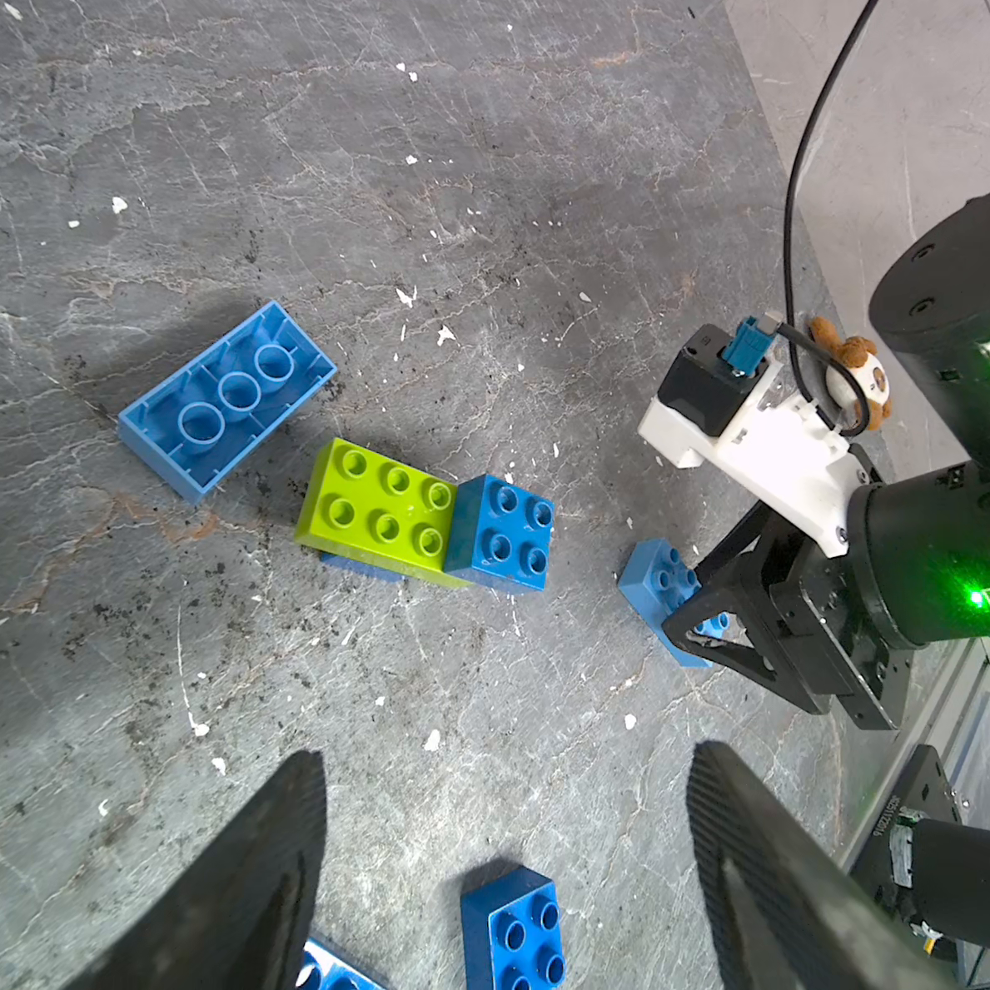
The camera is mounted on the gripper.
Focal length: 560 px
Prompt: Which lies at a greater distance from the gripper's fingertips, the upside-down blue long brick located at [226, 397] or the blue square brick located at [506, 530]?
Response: upside-down blue long brick

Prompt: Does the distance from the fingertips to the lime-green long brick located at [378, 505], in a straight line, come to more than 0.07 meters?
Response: yes

